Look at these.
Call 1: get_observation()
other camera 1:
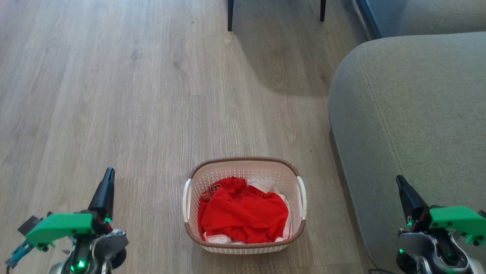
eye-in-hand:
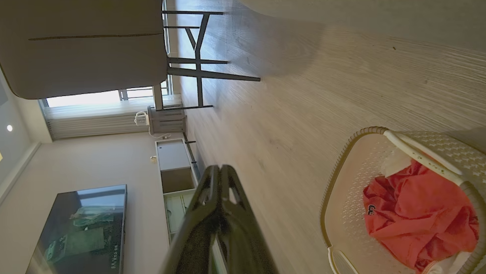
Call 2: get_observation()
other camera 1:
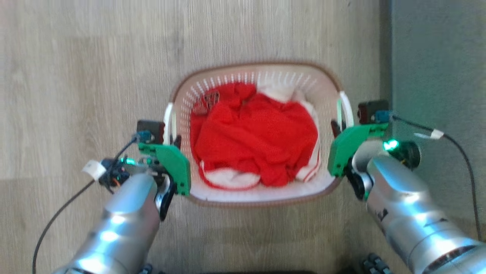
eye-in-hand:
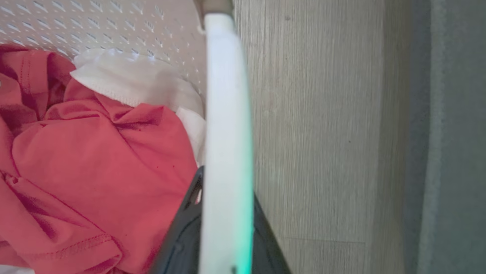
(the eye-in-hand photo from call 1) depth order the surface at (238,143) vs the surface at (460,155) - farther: The surface at (238,143).
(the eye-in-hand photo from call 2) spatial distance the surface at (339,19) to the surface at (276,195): 225 millimeters.
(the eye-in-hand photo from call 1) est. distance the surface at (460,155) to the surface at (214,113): 1759 millimeters.
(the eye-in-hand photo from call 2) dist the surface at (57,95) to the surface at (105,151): 79 millimeters.
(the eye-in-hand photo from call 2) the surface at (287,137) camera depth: 307 millimeters.
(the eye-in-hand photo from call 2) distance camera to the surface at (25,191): 169 millimeters.
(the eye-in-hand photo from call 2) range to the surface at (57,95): 203 millimeters.
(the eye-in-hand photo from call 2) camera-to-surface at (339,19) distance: 303 millimeters.
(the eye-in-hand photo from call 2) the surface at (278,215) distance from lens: 305 millimeters.
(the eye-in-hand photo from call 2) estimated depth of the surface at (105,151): 183 millimeters.
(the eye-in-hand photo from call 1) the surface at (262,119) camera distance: 1146 millimeters.
